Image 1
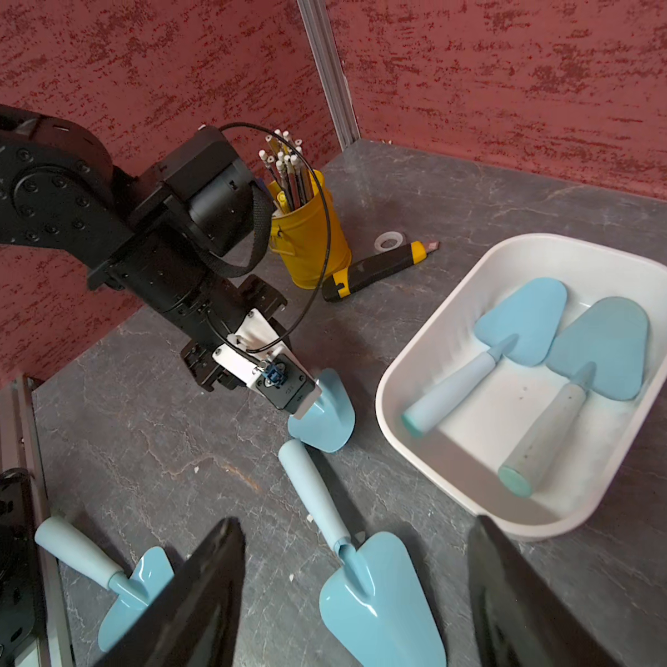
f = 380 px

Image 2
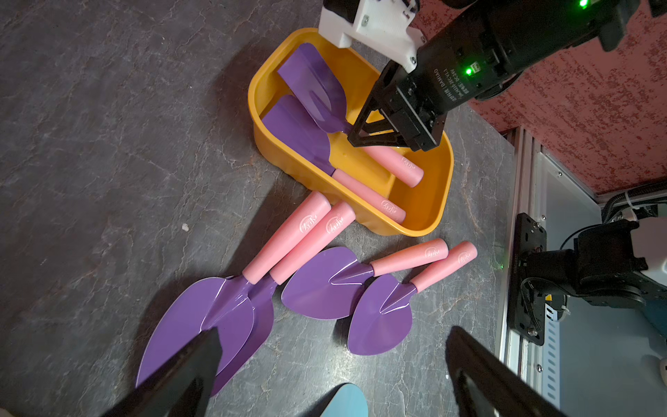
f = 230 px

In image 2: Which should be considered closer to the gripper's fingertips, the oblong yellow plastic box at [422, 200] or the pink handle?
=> The pink handle.
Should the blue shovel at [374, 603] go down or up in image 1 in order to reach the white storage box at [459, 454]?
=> Up.
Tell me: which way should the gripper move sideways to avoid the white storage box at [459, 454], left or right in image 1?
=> Left.
